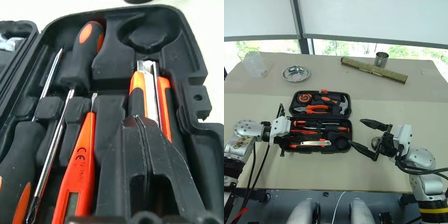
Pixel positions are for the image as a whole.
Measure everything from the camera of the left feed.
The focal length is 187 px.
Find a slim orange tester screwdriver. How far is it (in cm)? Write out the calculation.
Position in the image: (80, 168)
Opposite edges: (67, 166), (94, 173)
Span in the image = sqrt((94 - 67)^2 + (173 - 166)^2) = 28 px
True span: about 1.6 cm
Distance = focal length * true span / span in the image = 187 * 1.6 / 28 = 10.7 cm
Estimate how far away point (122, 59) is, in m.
0.149
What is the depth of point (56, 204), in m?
0.103
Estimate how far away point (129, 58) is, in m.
0.150
